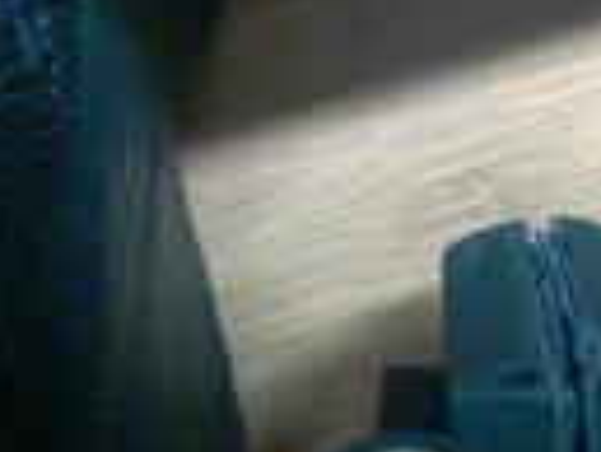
range to the spot at pixel [477, 62]: 14.4 centimetres
depth order the spot at pixel [556, 333] vs the spot at pixel [342, 361] - farther: The spot at pixel [342, 361]
the spot at pixel [323, 235] range from camera: 13.0 centimetres
direct distance the spot at pixel [477, 62]–the spot at pixel [323, 235]: 3.6 centimetres
the spot at pixel [421, 146] distance from the spot at pixel [556, 333]: 5.8 centimetres
larger camera distance the spot at pixel [416, 440] or the spot at pixel [347, 309]: The spot at pixel [347, 309]
